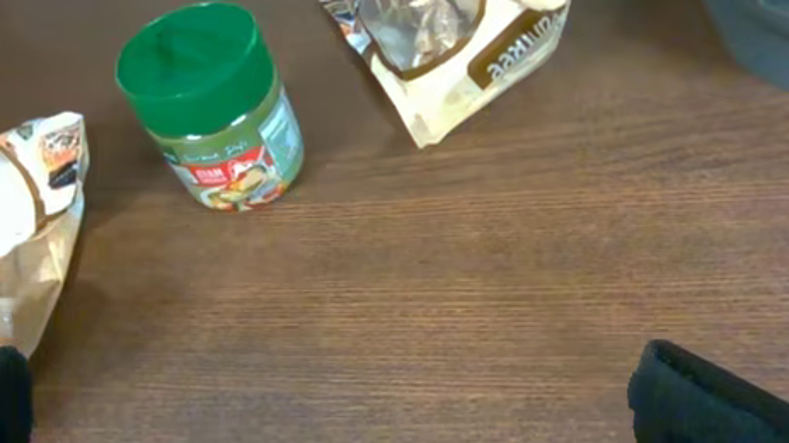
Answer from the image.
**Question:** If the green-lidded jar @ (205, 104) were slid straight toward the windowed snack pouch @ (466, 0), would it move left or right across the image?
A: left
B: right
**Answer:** B

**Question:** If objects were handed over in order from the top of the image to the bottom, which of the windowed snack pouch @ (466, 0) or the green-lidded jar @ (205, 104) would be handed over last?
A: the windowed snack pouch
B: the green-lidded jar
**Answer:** B

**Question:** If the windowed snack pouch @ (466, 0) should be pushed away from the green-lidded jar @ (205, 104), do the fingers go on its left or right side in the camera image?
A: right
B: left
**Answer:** B

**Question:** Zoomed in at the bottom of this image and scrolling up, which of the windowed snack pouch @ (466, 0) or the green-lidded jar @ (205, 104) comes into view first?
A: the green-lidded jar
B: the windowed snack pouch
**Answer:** A

